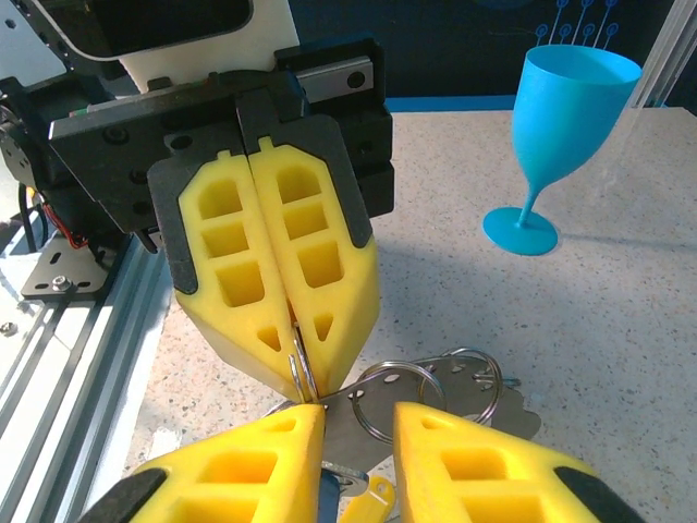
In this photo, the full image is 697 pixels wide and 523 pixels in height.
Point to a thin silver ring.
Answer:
[302, 376]

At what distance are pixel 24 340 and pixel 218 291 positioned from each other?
325mm

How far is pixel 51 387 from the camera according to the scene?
11.98 inches

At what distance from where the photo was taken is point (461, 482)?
0.060m

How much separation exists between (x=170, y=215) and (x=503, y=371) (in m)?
0.282

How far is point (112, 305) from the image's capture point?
359 millimetres

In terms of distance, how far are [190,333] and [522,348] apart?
0.263 meters

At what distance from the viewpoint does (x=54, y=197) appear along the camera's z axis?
0.355m

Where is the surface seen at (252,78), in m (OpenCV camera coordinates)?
(-0.030, -0.056, 0.128)

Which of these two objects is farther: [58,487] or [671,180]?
[671,180]

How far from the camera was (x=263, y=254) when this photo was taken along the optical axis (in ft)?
0.342

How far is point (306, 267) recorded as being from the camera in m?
0.108

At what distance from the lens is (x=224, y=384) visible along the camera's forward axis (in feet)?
1.011

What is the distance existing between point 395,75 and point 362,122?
57.6 centimetres

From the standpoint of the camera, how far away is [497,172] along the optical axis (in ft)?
1.684

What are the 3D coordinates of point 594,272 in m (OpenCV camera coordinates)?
(0.228, 0.007, 0.395)

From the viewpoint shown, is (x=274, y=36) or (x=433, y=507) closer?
(x=433, y=507)

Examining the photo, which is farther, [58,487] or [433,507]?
[58,487]
